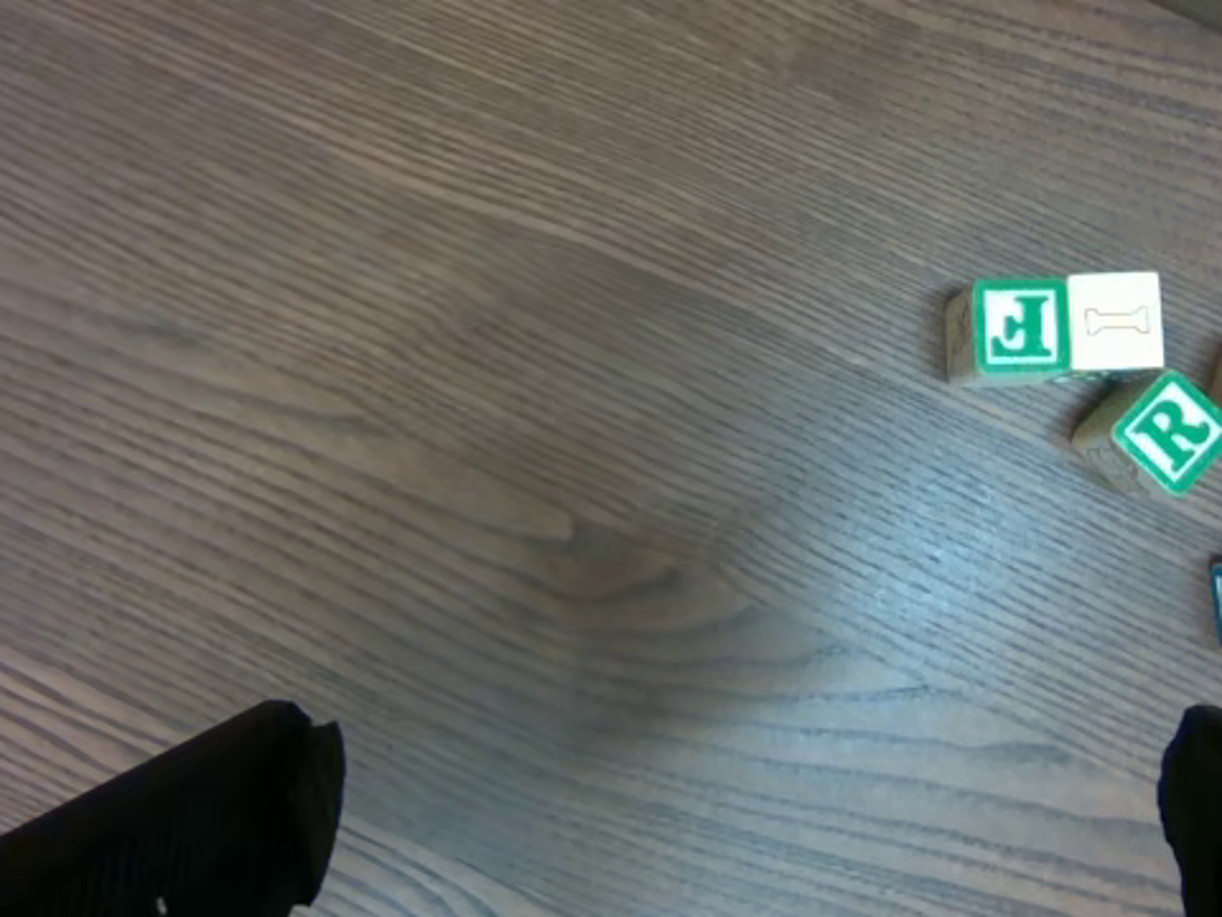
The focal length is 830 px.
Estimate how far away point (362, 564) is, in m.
0.282
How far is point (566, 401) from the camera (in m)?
0.285
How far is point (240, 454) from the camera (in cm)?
28.3
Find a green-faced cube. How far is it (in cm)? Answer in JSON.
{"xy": [1151, 441], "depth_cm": 25.5}
